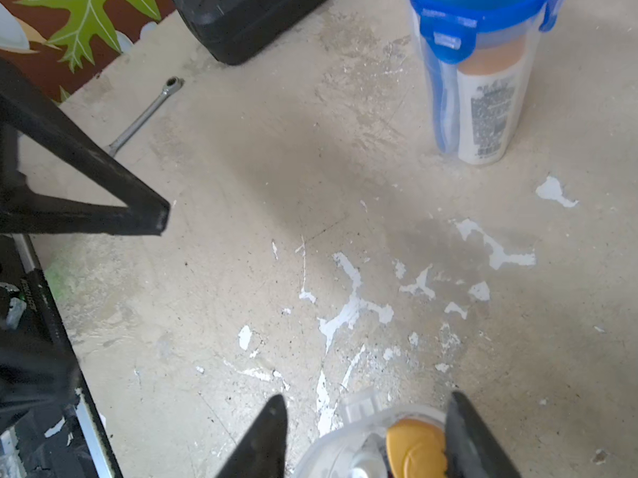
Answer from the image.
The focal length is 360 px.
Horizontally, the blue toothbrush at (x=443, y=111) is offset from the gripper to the right.
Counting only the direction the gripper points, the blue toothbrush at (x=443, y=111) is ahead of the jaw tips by 0.211 m.
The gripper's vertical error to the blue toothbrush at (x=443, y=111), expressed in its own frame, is 0.028 m up.
